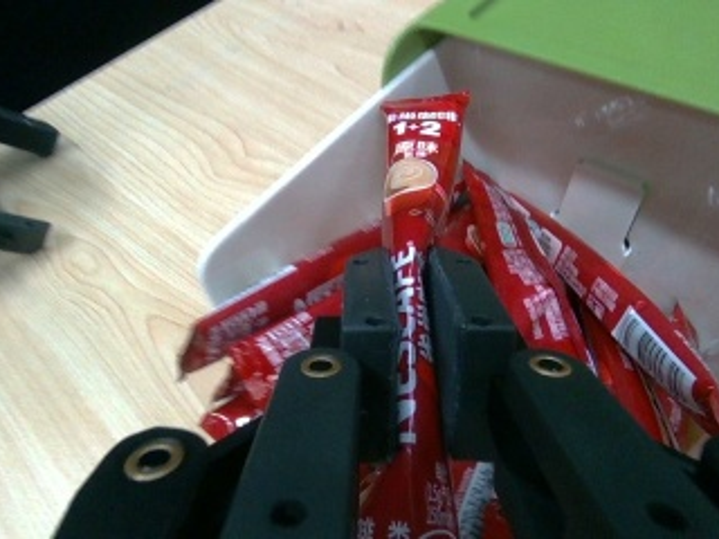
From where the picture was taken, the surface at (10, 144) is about 33.6cm away.
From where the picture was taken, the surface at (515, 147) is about 19.8cm away.
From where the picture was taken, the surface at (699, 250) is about 17.4cm away.
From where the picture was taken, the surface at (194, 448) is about 5.9cm away.
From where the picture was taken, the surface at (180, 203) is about 30.8cm away.
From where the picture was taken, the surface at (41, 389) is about 24.0cm away.
